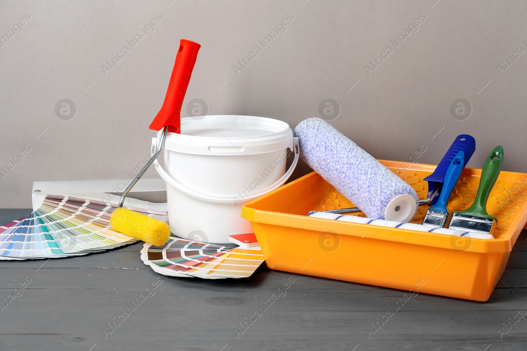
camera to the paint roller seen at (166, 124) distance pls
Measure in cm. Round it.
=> roughly 84 cm
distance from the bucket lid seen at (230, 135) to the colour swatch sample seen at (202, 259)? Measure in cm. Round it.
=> roughly 19 cm
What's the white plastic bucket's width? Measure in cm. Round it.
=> roughly 18 cm
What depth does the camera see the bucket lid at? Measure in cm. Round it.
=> roughly 89 cm
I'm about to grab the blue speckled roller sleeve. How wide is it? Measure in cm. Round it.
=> roughly 6 cm
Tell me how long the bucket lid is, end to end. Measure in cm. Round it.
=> roughly 19 cm
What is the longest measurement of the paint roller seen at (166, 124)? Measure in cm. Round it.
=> roughly 28 cm
